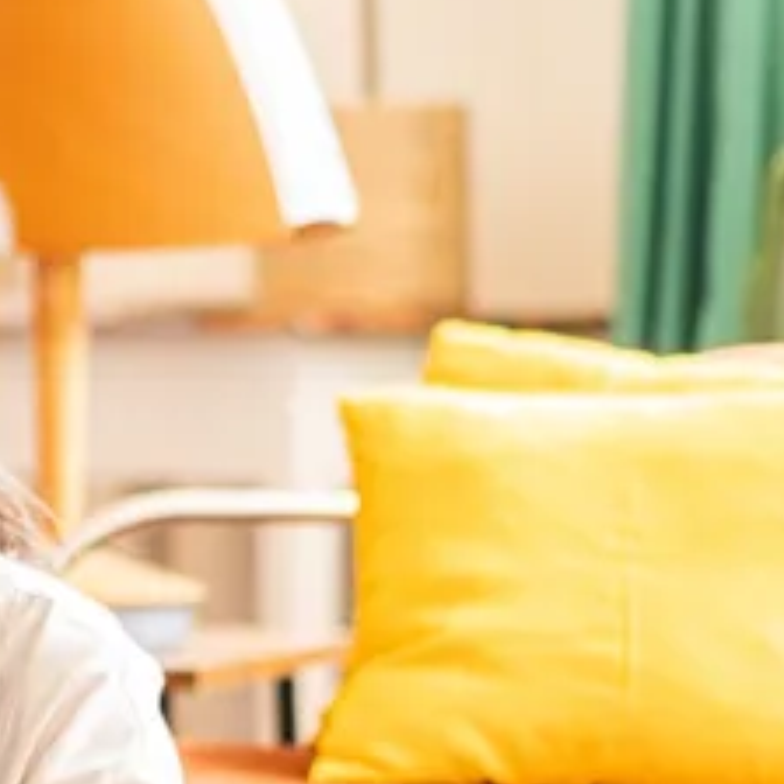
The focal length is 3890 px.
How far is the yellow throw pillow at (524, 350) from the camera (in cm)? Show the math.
Opposite edges: (427, 346), (656, 365)
Physical size ≈ 18.6 cm
Apparent size = sqrt((656 - 427)^2 + (365 - 346)^2) = 230 px
Depth = focal length * physical size / apparent size = 3890 * 18.6 / 230 = 314.6 cm
